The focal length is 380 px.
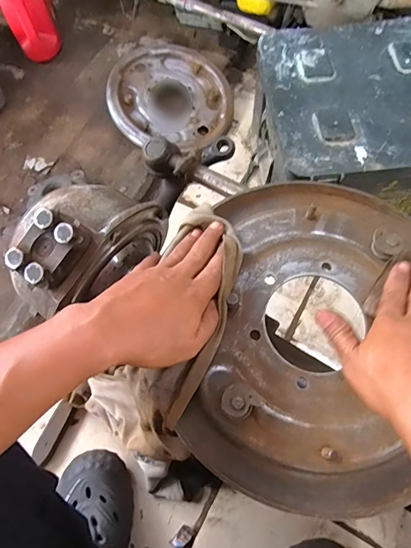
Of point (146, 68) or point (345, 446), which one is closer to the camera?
point (345, 446)

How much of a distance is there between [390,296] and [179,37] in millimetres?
972

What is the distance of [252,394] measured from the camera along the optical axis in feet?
1.03

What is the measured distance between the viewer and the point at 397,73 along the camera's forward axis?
0.69m

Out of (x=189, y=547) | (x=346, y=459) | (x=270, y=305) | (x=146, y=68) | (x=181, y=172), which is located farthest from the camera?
(x=146, y=68)

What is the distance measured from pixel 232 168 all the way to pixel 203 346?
25.59 inches

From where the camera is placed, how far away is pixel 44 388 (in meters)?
0.25

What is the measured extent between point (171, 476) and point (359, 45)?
2.707 feet

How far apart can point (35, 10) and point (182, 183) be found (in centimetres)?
73.4

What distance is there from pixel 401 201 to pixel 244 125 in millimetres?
420

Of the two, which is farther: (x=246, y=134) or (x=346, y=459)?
(x=246, y=134)

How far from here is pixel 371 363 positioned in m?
0.29

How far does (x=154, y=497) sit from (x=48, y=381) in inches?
17.96

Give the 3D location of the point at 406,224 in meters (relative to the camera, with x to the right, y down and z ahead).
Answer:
(0.207, -0.051, 0.397)

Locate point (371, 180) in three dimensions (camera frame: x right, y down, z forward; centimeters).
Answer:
(27.0, -15.3, 62.6)

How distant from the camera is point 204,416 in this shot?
0.33 m

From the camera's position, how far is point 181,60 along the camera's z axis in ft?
3.04

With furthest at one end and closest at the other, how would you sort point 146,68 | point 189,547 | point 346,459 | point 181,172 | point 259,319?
point 146,68
point 189,547
point 181,172
point 259,319
point 346,459

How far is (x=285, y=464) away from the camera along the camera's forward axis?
309 mm

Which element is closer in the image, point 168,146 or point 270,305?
point 168,146

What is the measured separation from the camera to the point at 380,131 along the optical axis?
63.8 centimetres

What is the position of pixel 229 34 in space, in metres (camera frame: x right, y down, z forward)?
(0.062, -0.621, 0.999)

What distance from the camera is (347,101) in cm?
66.9
